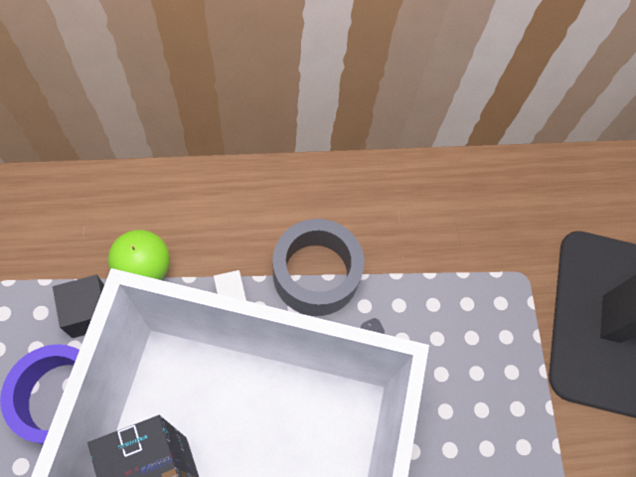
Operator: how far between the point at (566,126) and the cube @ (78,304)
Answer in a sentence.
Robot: Going straight from the point at (566,126) to the cube @ (78,304) covers 89.0 cm.
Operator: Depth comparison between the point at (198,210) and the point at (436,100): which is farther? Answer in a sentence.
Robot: Of the point at (198,210) and the point at (436,100), the camera is farther from the point at (436,100).
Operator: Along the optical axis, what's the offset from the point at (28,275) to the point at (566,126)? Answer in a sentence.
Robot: The depth of the point at (566,126) exceeds that of the point at (28,275) by 39.7 cm.
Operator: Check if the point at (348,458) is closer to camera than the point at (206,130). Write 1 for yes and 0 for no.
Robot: 1
